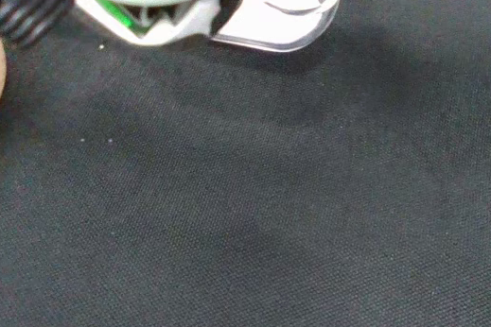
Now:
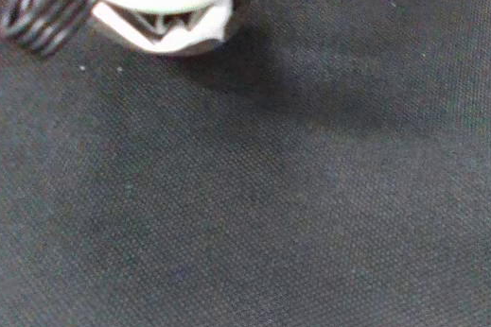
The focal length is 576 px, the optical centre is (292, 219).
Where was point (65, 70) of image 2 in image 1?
[69, 141]
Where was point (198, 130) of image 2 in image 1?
[167, 188]
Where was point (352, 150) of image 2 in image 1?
[284, 202]
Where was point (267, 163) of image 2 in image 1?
[218, 213]
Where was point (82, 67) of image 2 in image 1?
[82, 139]
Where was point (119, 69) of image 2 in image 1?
[110, 140]
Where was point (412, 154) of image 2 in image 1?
[329, 205]
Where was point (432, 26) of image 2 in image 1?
[356, 98]
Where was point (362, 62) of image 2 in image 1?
[298, 130]
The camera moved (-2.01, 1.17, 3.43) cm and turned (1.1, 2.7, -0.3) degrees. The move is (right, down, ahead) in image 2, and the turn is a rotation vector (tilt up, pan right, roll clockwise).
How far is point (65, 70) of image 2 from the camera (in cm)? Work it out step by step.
In image 1: (69, 141)
Lens distortion: small
Corrected for the turn = (69, 141) rotated by (-1.1, -2.7, 0.3) degrees = (38, 150)
Shift in y = 150 - 70 = 80 px
Pixels from centre = 150 - 219 = -69 px
Depth = (focal length * move down - pixels from centre * move ahead) / shift = (576 * 1.17 - (-69) * 3.43) / 80 = (673.92 - (-236.67)) / 80 = 910.59 / 80 = 11.4 cm
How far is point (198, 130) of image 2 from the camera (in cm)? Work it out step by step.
In image 1: (167, 188)
Lens distortion: small
Corrected for the turn = (167, 188) rotated by (-1.1, -2.7, 0.3) degrees = (139, 198)
Shift in y = 198 - 130 = 68 px
Pixels from centre = 198 - 219 = -21 px
Depth = (focal length * move down - pixels from centre * move ahead) / shift = (576 * 1.17 - (-21) * 3.43) / 68 = (673.92 - (-72.03)) / 68 = 745.95 / 68 = 11.0 cm
